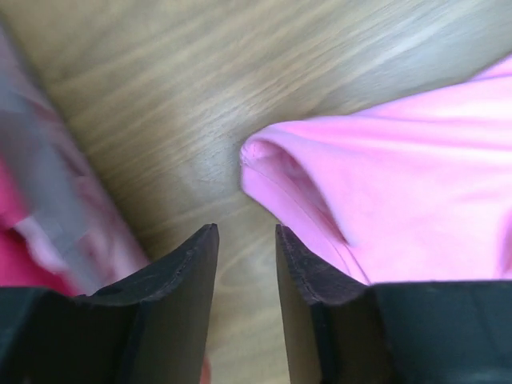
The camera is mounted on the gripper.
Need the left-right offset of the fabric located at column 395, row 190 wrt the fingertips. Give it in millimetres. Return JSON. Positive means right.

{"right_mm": 91}

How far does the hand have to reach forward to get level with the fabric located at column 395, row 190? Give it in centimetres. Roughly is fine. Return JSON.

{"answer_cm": 4}

